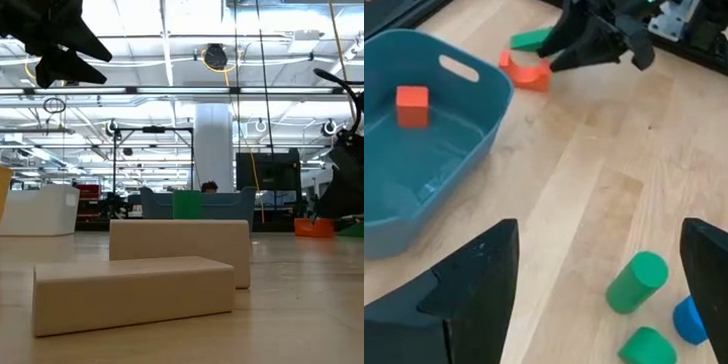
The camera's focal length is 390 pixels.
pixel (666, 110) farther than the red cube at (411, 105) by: 12 cm.
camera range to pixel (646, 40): 39 cm.
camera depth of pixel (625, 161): 44 cm.
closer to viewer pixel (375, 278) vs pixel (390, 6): Pixel (375, 278).
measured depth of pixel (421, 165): 38 cm.
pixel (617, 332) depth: 32 cm.
